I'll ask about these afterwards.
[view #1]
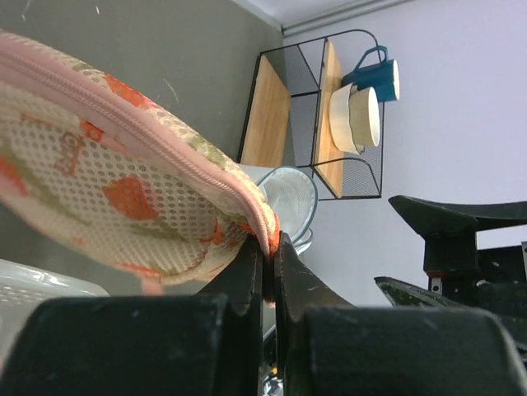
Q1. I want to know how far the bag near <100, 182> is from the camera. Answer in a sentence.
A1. The picture puts the bag near <100, 182> at a depth of 5.3 in.

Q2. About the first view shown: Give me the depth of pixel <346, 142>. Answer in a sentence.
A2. Relative to the camera, pixel <346, 142> sits at a depth of 24.4 in.

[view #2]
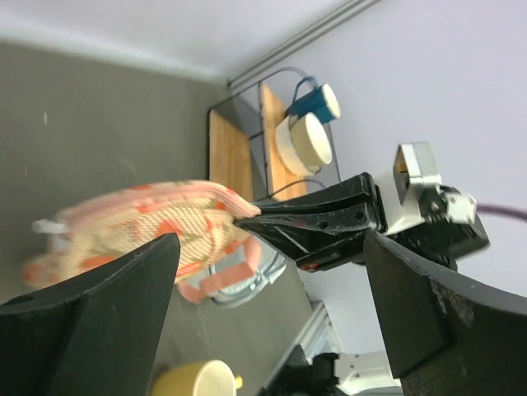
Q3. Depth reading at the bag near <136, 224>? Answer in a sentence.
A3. The scene depth at the bag near <136, 224> is 9.1 in.

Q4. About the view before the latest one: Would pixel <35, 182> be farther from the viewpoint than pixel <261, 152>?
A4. nope

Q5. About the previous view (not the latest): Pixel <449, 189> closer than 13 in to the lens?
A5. nope

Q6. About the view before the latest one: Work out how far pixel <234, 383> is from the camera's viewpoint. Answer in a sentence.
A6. Pixel <234, 383> lies at roughly 2.1 in from the camera.

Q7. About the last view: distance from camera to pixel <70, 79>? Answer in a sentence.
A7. Along the camera's viewing axis, pixel <70, 79> is 20.3 in out.

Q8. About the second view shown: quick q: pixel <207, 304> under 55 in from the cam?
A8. yep

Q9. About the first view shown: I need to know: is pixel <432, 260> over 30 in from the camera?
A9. nope

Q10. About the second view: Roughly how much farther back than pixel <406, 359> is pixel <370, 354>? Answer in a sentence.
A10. The range offset of pixel <370, 354> beyond pixel <406, 359> is 21.4 in.

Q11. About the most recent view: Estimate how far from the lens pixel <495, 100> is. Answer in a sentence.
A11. The picture puts pixel <495, 100> at a depth of 28.5 in.

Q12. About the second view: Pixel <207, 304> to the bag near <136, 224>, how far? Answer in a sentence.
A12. Taking depth into account, pixel <207, 304> and the bag near <136, 224> are 16.6 in apart.

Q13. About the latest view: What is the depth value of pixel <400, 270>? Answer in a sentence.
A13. Pixel <400, 270> is at a depth of 4.2 in.

